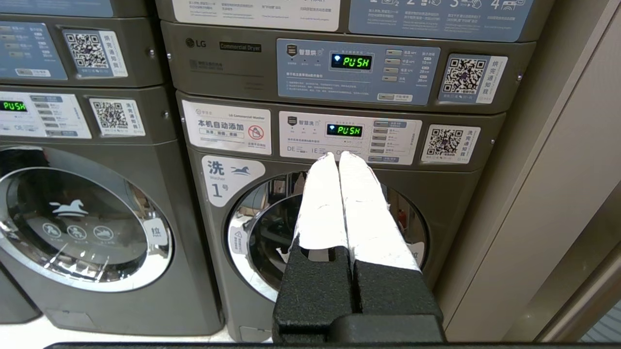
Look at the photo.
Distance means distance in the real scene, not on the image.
What distance is there between pixel (493, 120) and pixel (132, 276)?
Answer: 1090 millimeters
Pixel (373, 110) is how far from pixel (266, 329)?
Answer: 877 millimeters
Compare pixel (493, 120) with pixel (266, 329): which one is closer to the camera?
Answer: pixel (493, 120)
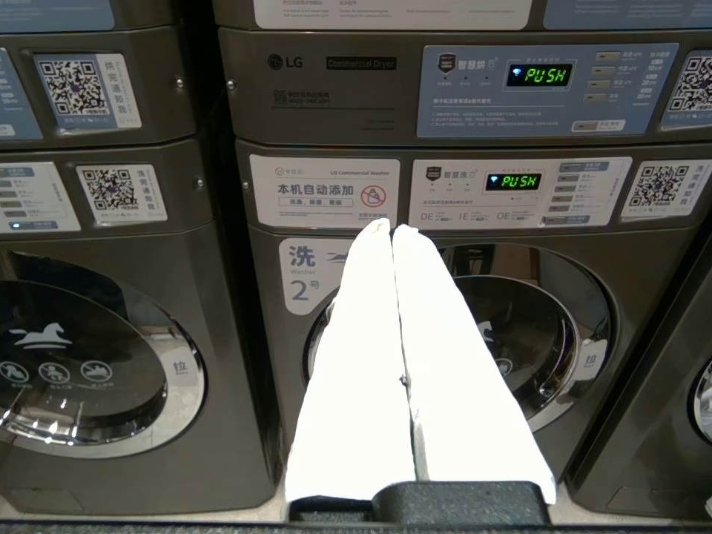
What distance is there between pixel (187, 346) and pixel (389, 202)?
Answer: 448 millimeters
Pixel (654, 298) is how far from pixel (350, 74)?
Answer: 625 millimeters
Compare pixel (654, 298) with pixel (350, 74): which one is closer to the camera?
Answer: pixel (350, 74)
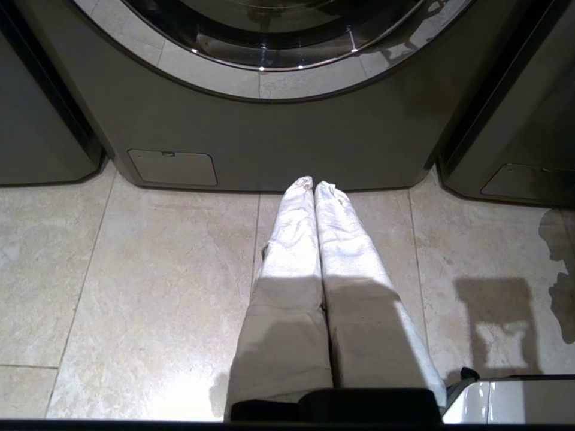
What distance is there between pixel (527, 296) and pixel (77, 401)?
Answer: 870 millimeters
Pixel (410, 182) is how far from pixel (515, 84)?
Answer: 293 millimeters
Compare pixel (112, 301) with pixel (120, 31): which one is closer to the camera?
Answer: pixel (120, 31)
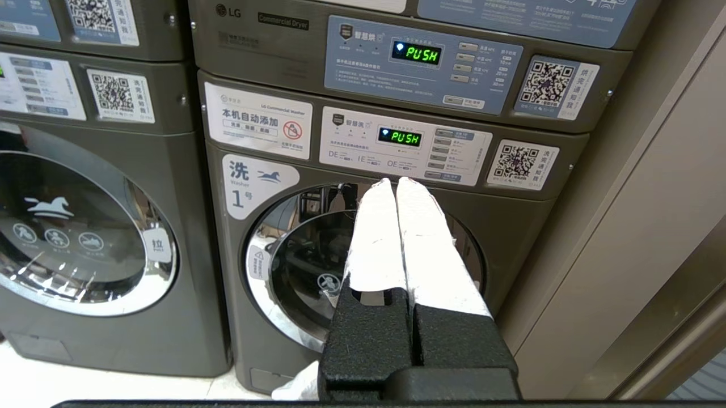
What distance is there between pixel (514, 195) and pixel (630, 375)?
Answer: 540 millimeters
Pixel (526, 120) is how far from pixel (26, 336)?
Answer: 1448 millimeters
Compare pixel (630, 375) with pixel (26, 336): which one is closer to the camera?
Answer: pixel (630, 375)
